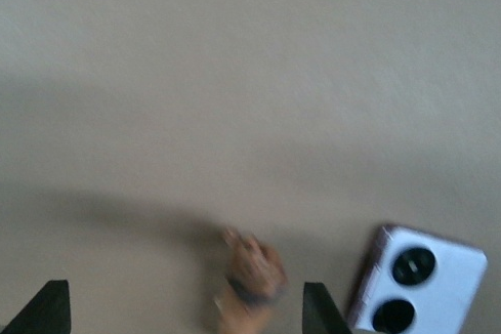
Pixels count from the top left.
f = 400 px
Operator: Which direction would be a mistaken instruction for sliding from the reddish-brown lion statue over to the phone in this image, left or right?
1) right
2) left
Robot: 2
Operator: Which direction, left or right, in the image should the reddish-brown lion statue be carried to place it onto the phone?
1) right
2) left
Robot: 1
